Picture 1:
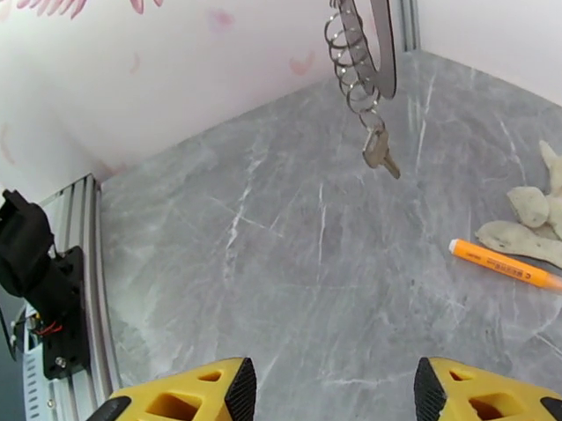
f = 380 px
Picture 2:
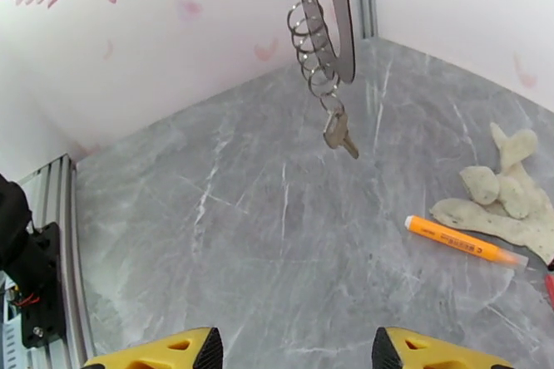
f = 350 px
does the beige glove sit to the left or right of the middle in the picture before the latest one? right
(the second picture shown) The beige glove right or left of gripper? right
